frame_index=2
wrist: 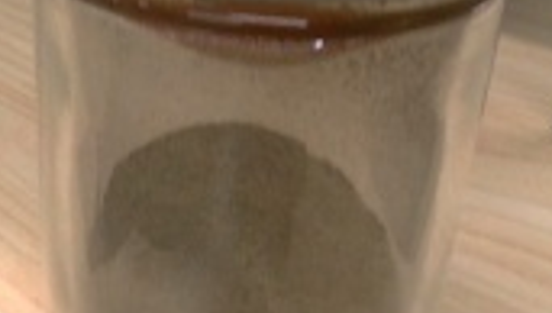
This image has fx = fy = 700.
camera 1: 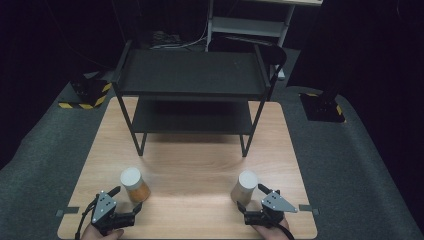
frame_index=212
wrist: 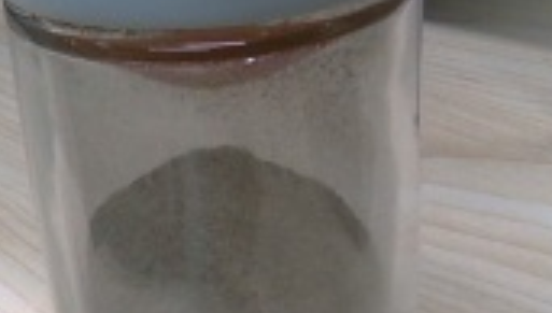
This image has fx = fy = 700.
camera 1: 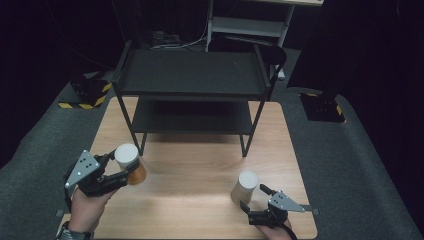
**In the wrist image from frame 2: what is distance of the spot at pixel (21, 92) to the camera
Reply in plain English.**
Maybe 214mm.

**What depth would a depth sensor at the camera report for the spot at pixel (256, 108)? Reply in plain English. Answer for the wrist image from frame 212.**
Depth: 77mm.

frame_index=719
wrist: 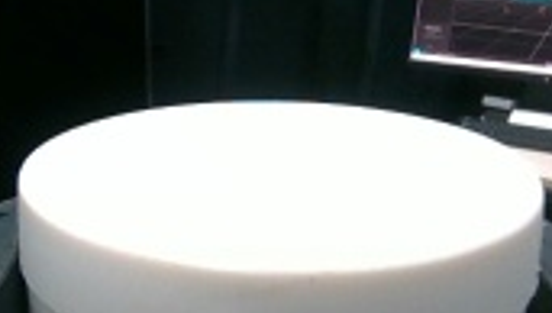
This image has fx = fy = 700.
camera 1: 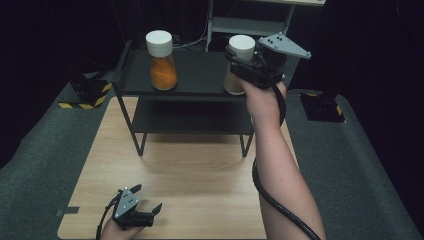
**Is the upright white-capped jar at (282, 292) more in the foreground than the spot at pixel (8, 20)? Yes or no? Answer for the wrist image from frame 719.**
yes

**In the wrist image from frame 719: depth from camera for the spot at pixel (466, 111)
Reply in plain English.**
Its depth is about 2245mm.

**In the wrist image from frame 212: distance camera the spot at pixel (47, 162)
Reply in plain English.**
About 87mm from the camera.

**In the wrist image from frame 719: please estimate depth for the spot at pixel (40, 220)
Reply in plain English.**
Its depth is about 64mm.

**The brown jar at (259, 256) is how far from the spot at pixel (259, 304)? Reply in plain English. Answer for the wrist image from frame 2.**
It comes to 7mm.

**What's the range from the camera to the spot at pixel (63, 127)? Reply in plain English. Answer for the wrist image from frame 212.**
81mm, roughly.

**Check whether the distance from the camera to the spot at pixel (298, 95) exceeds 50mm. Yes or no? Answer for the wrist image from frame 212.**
yes

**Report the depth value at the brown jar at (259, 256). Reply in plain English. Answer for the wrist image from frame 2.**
Its depth is about 77mm.

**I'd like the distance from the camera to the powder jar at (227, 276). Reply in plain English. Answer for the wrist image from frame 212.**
Approximately 87mm.

